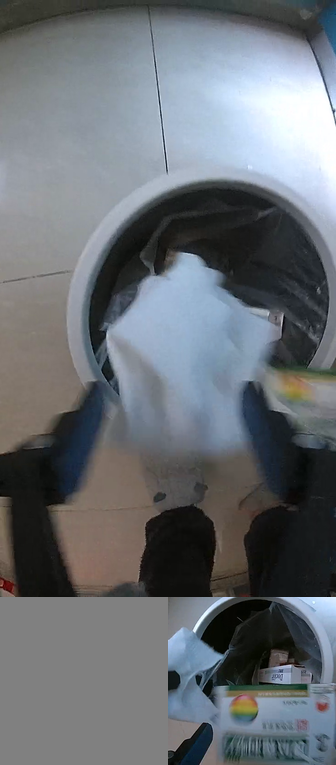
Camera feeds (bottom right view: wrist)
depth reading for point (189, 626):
511 mm.
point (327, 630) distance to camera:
326 mm.
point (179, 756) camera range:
66 mm.
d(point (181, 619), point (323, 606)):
554 mm.
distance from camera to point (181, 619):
530 mm.
